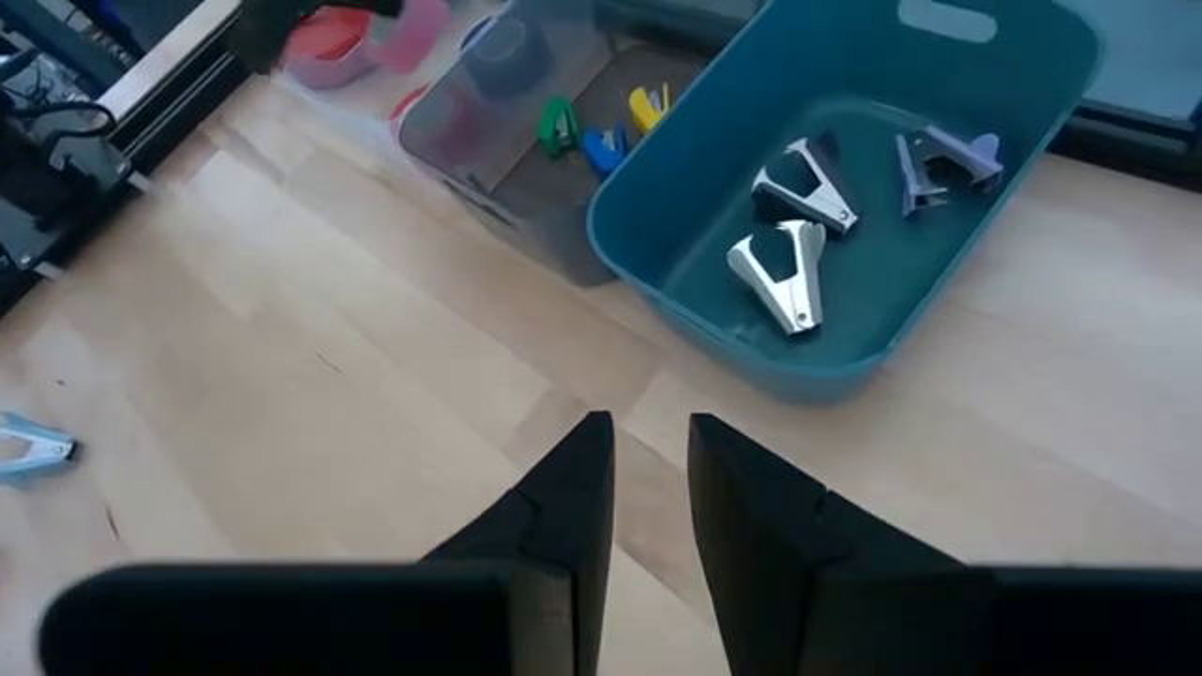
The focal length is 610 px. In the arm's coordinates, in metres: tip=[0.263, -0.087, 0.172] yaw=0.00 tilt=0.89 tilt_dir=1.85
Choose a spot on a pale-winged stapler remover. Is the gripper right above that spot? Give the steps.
Pale-winged stapler remover: at (791, 297)
Spot straight below the gripper: (760, 567)
Error right in the picture ≈ 0.031 m
Error up in the picture ≈ 0.121 m
Picture right, in the arm's axes = (cos(yaw), sin(yaw)) = (cos(0.00), sin(0.00)) = (1.000, 0.000)
Picture up, in the arm's axes = (-sin(yaw), cos(yaw)) = (0.000, 1.000)
Move = error right × picture right + error up × picture up = 0.031 × (1.000, 0.000) + 0.121 × (0.000, 1.000) = (0.031, 0.121) m
Target = tip + move = (0.263, -0.087) + (0.031, 0.121) = (0.294, 0.034) m
Length of the move = √(0.031² + 0.121²) = 0.125 m
Lined up (within 0.02 m)? 0.125 ≥ 0.02, so no
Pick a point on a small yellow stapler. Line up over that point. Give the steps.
Small yellow stapler: at (648, 102)
Spot straight below the gripper: (760, 567)
Error right in the picture ≈ -0.034 m
Error up in the picture ≈ 0.273 m
Picture right, in the arm's axes = (cos(yaw), sin(yaw)) = (cos(0.00), sin(0.00)) = (1.000, 0.000)
Picture up, in the arm's axes = (-sin(yaw), cos(yaw)) = (0.000, 1.000)
Move = error right × picture right + error up × picture up = -0.034 × (1.000, 0.000) + 0.273 × (0.000, 1.000) = (-0.034, 0.273) m
Target = tip + move = (0.263, -0.087) + (-0.034, 0.273) = (0.229, 0.186) m
Length of the move = √((-0.034)² + 0.273²) = 0.275 m
Lined up to begin with (within 0.02 m)? 0.275 ≥ 0.02, so no
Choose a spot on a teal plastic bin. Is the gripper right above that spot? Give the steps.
Teal plastic bin: at (857, 68)
Spot straight below the gripper: (760, 567)
Error right in the picture ≈ 0.085 m
Error up in the picture ≈ 0.252 m
Picture right, in the arm's axes = (cos(yaw), sin(yaw)) = (cos(0.00), sin(0.00)) = (1.000, 0.000)
Picture up, in the arm's axes = (-sin(yaw), cos(yaw)) = (0.000, 1.000)
Move = error right × picture right + error up × picture up = 0.085 × (1.000, 0.000) + 0.252 × (0.000, 1.000) = (0.085, 0.252) m
Target = tip + move = (0.263, -0.087) + (0.085, 0.252) = (0.348, 0.165) m
Length of the move = √(0.085² + 0.252²) = 0.266 m
Lined up (within 0.02 m)? 0.266 ≥ 0.02, so no
